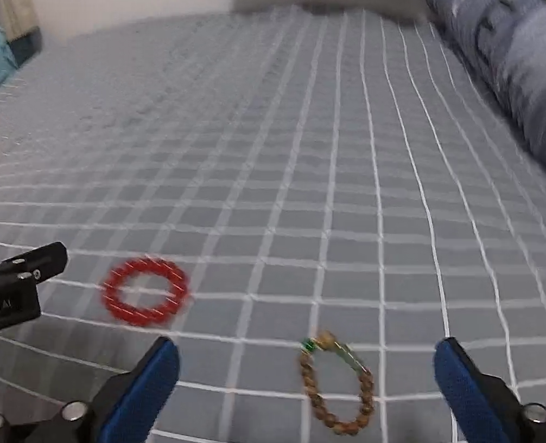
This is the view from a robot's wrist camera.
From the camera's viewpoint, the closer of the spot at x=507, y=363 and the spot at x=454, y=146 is the spot at x=507, y=363.
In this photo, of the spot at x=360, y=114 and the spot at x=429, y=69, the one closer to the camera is the spot at x=360, y=114.
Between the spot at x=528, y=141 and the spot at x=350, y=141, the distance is 30.6 cm.
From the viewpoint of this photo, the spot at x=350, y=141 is 42.1 cm away.
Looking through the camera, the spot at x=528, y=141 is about 41.1 cm away.
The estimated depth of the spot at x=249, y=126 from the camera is 46.3 cm.
